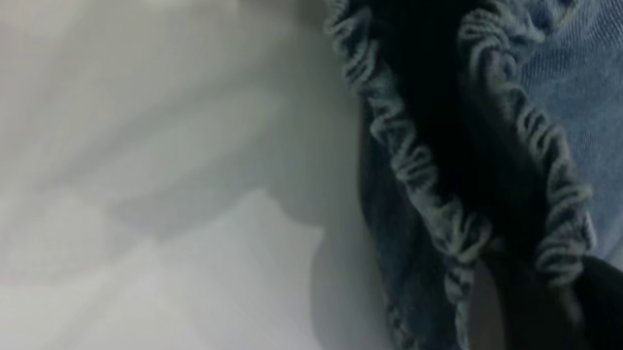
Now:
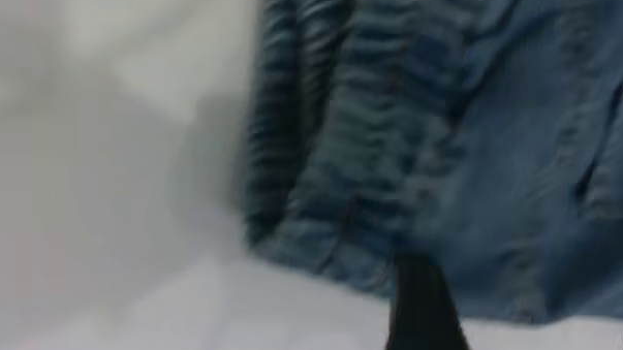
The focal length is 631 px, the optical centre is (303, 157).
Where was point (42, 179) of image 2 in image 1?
out of view
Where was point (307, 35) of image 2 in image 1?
out of view
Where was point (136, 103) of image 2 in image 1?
out of view
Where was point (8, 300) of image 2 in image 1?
out of view
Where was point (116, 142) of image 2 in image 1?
out of view
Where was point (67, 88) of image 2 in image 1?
out of view
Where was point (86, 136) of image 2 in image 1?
out of view
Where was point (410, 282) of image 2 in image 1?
on the gripper
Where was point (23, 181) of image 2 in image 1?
out of view
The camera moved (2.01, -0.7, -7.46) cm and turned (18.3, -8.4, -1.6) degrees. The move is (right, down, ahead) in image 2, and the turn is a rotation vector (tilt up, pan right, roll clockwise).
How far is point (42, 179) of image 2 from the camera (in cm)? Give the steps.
In image 1: out of view, so can't triangulate
Depth by eye ≈ 18.1 cm
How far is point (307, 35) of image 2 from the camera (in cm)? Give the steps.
In image 1: out of view, so can't triangulate
Depth by eye ≈ 19.9 cm
